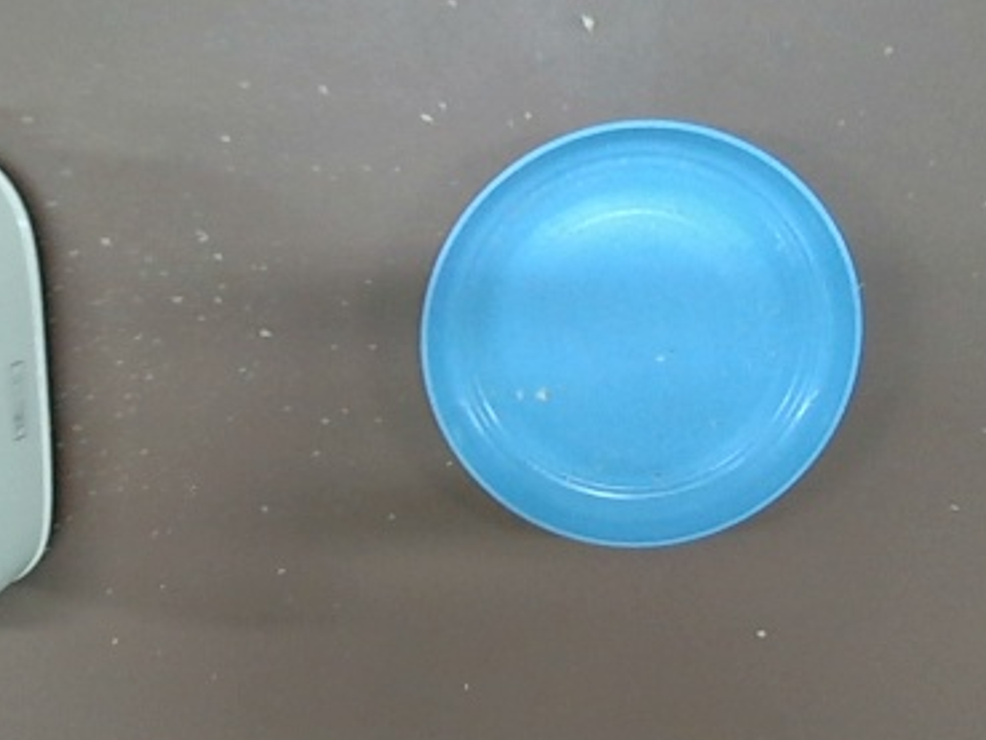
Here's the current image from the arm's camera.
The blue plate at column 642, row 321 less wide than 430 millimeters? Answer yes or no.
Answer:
Yes.
